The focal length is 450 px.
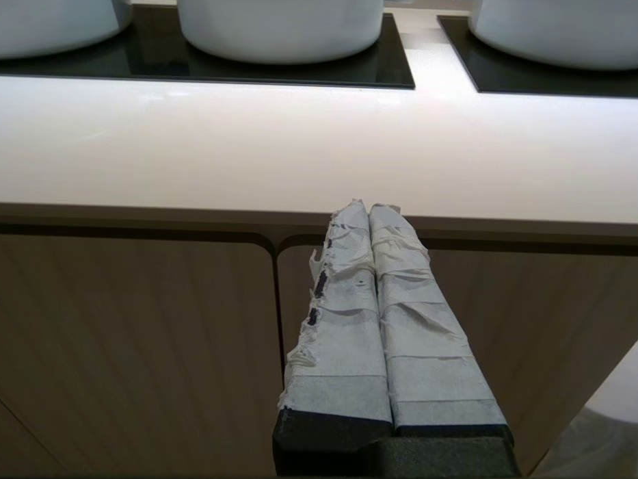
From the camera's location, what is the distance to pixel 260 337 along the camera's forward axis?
1.624ft

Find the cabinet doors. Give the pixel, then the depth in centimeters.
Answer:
(98, 336), 50.5 centimeters

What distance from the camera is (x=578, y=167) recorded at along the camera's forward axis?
0.447m

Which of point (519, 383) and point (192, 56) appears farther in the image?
point (192, 56)

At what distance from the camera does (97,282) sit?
1.463ft

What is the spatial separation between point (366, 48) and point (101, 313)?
53.1 centimetres

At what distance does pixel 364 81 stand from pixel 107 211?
0.370 metres

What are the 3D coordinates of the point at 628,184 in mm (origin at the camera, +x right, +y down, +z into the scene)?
(302, -54, 425)

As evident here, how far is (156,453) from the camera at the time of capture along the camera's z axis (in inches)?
27.97

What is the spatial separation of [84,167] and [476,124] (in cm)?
42.3

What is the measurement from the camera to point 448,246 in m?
0.403

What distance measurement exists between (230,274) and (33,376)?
341mm

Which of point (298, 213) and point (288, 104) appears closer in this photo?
point (298, 213)

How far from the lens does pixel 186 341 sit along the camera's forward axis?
503mm

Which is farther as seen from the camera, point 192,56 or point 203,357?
point 192,56

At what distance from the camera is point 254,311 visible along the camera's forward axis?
465 mm

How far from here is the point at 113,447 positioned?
0.699m

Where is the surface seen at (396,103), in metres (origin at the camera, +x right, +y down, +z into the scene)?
(0.097, -0.168, 0.551)
